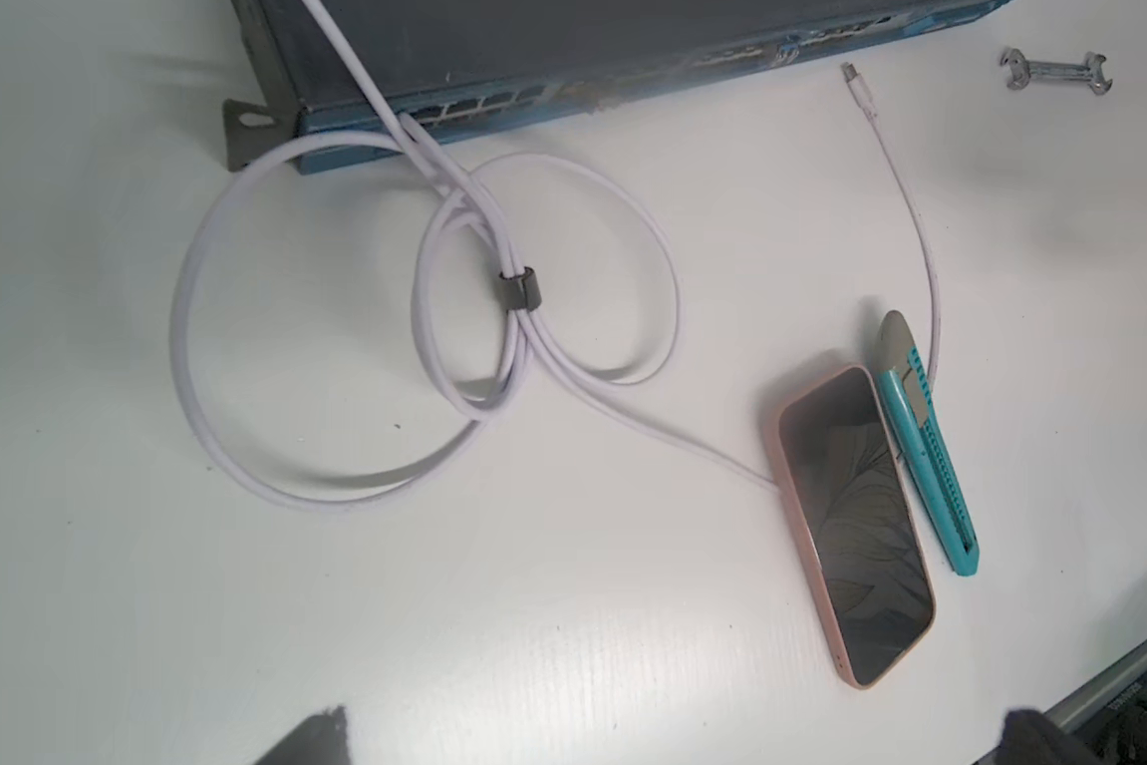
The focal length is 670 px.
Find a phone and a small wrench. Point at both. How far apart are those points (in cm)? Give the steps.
Phone: pixel (827, 439), depth: about 34.4 cm
Small wrench: pixel (1026, 69), depth: about 48.9 cm
Gap across the image: about 29.8 cm
Depth gap = 48.9 - 34.4 = 14.5 cm
Straight-line distance = sqrt(gap across the image^2 + depth gap^2) = sqrt(29.8^2 + 14.5^2) = 33.1 cm
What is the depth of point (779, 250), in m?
0.35
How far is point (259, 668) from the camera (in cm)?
21.8
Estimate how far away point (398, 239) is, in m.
0.25
